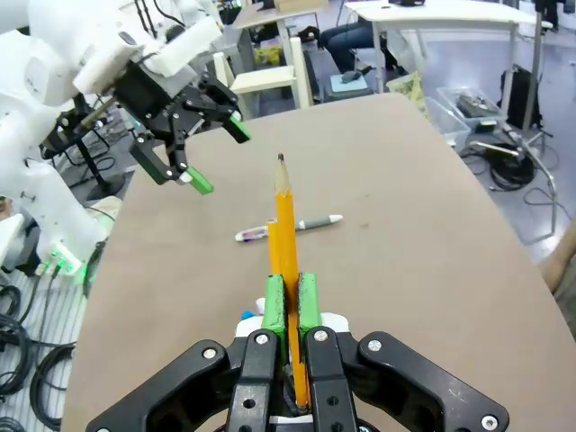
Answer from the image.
**Question:** Measure how far pixel (506,216) and pixel (530,338) are from each other. Use metres.
**Answer:** Around 1.339 m, point to point.

**Question:** Answer this for the image: pixel (530,338) closer to the camera than pixel (327,403)?
**Answer:** no

**Question:** How far is pixel (373,301) from where the picture was taken? Use metres.
**Answer:** Looks like 0.326 m.

**Question:** Pixel (544,226) — depth? Use metres.
**Answer:** That's 1.217 m.

**Question:** What is the distance between pixel (327,403) and pixel (544,226), measured point to point? Use metres.
**Answer:** I get 1.660 m.

